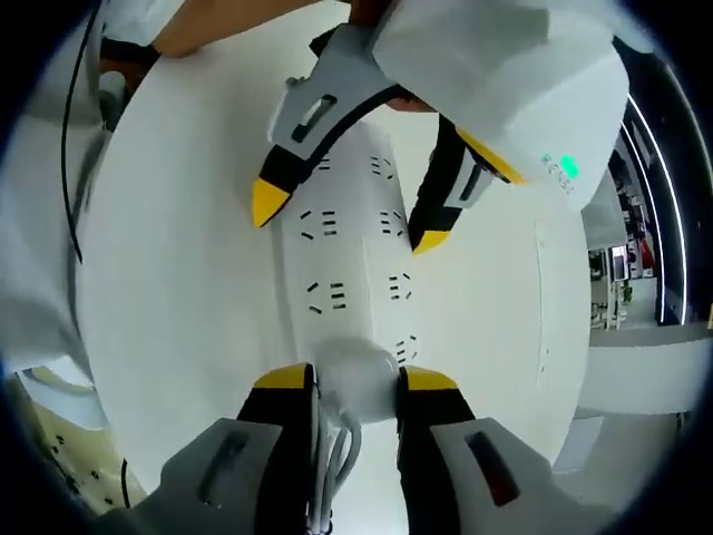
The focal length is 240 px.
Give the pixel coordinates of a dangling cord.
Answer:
[334, 447]

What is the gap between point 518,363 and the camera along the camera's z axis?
10.15 inches

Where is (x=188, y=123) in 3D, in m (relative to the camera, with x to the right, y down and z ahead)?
(-0.140, -0.121, 0.133)

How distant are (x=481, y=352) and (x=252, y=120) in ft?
1.059

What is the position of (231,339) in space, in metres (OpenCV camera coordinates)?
(-0.082, 0.048, 0.136)

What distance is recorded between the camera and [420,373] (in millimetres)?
93

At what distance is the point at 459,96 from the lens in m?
0.031

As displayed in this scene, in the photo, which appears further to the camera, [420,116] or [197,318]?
[420,116]

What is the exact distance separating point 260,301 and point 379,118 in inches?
8.03

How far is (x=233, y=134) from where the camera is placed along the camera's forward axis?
0.149 meters

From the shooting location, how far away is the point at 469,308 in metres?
0.221

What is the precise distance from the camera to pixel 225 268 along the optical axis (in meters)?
0.140

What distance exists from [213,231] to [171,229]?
0.112 ft

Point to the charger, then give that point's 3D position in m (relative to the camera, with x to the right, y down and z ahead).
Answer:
(354,379), at (0.000, 0.048, 0.092)

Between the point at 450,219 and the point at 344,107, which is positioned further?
the point at 450,219

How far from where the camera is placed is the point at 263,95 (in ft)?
0.530

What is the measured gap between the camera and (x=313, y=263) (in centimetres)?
14.1

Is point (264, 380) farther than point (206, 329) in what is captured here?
No

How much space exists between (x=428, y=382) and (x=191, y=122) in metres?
0.243
